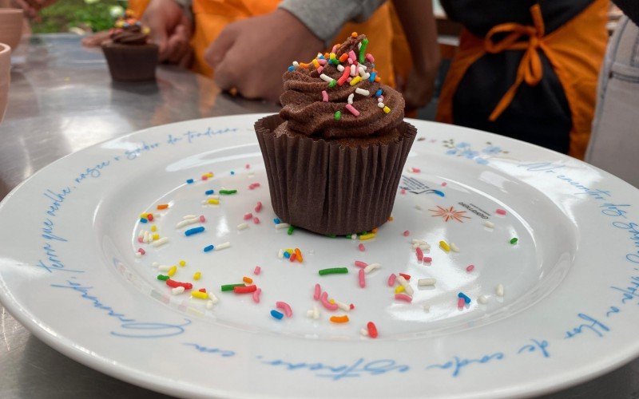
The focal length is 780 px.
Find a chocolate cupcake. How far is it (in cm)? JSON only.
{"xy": [336, 144], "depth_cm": 30.6}
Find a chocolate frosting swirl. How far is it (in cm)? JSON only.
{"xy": [324, 112], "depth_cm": 30.9}
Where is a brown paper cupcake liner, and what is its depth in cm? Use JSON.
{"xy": [331, 179], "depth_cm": 31.3}
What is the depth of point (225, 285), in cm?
27.0
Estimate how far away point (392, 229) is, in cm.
31.6
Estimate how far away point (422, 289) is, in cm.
27.4
